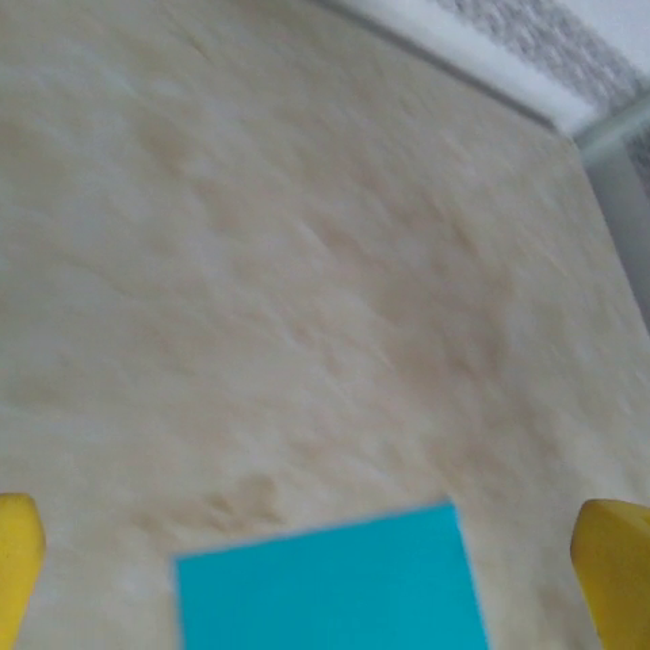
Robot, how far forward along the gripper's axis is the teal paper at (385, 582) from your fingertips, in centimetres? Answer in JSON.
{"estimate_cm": 13.8}
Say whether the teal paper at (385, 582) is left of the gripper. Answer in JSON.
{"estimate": false}
